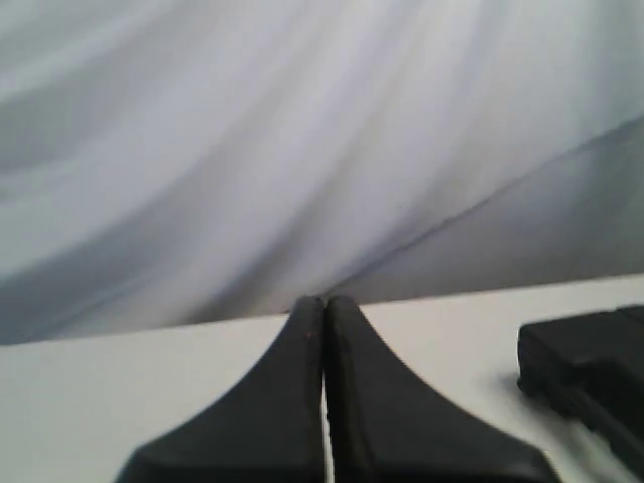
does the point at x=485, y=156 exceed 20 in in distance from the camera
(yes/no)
yes

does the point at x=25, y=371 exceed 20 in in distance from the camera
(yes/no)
yes

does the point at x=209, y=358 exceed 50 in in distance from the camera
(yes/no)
no

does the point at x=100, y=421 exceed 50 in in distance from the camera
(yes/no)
no

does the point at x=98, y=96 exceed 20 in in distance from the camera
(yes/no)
yes

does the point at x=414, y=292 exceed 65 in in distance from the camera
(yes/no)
no

